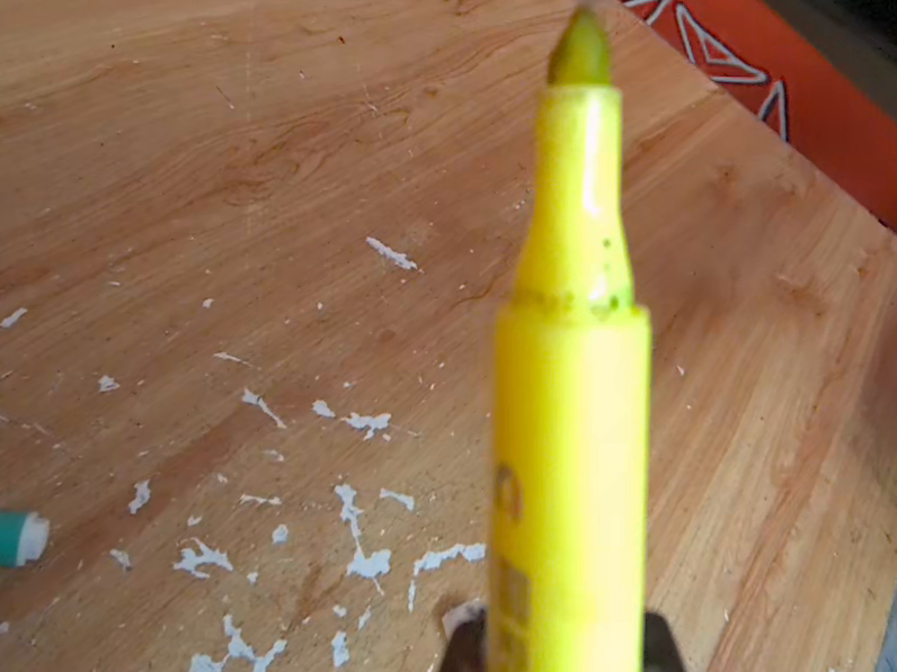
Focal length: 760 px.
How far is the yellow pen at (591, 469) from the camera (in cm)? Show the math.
Actual span ≈ 1.4 cm
Opposite edges: (496, 467), (645, 471)
Span in the image = sqrt((645 - 496)^2 + (471 - 467)^2) = 149 px
Distance = focal length * actual span / span in the image = 760 * 1.4 / 149 = 7.1 cm
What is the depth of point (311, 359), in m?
0.330
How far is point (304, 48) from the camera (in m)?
0.457
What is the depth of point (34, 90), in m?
0.356
